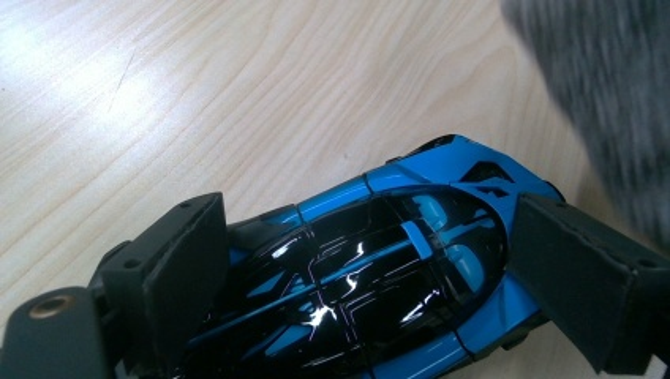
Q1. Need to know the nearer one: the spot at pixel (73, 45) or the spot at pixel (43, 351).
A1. spot at pixel (43, 351)

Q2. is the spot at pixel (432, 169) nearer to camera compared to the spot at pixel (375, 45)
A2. yes

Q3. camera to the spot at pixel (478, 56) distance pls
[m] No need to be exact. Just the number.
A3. 0.18

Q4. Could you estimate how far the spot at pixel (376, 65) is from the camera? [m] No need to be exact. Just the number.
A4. 0.18

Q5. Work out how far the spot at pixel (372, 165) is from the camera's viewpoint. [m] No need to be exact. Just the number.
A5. 0.15

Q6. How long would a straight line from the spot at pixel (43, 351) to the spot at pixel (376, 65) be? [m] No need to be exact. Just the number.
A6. 0.17

